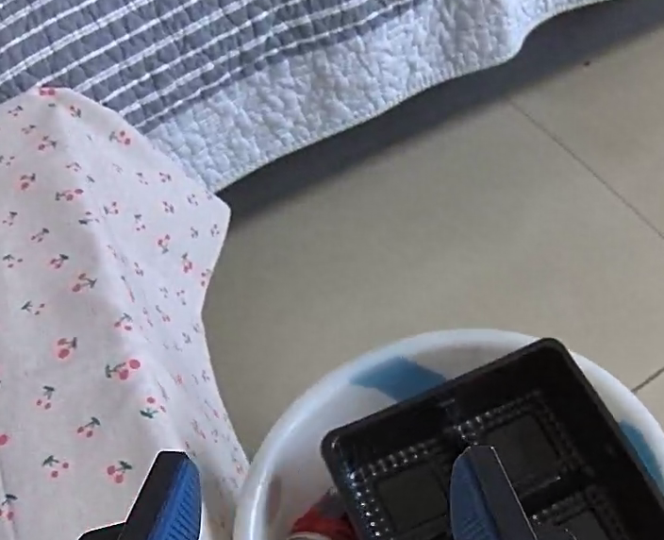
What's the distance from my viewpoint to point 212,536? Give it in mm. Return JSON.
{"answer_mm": 272}
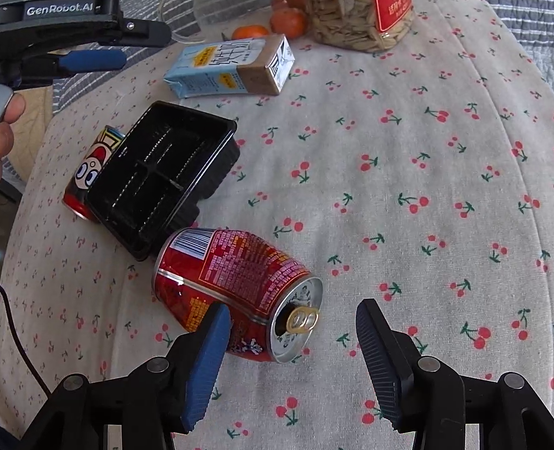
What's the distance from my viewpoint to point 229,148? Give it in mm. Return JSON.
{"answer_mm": 192}
